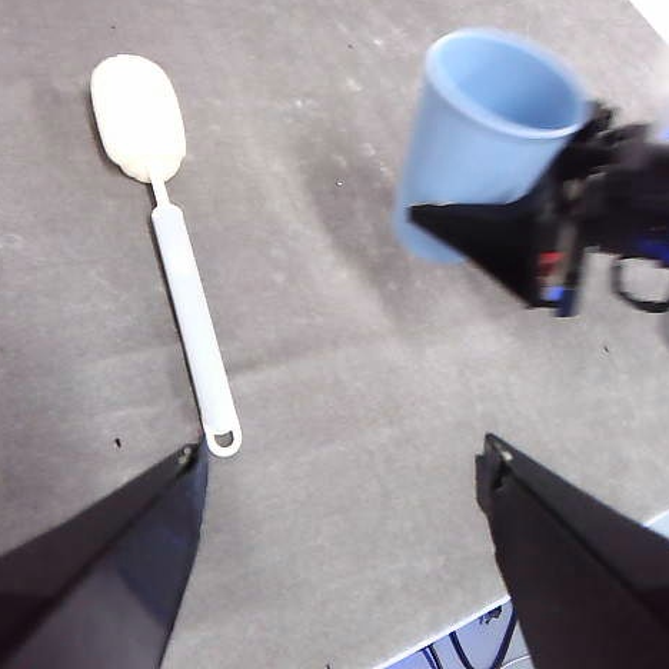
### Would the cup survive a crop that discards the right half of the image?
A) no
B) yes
A

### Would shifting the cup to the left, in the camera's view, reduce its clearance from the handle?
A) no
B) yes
B

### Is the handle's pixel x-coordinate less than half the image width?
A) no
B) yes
B

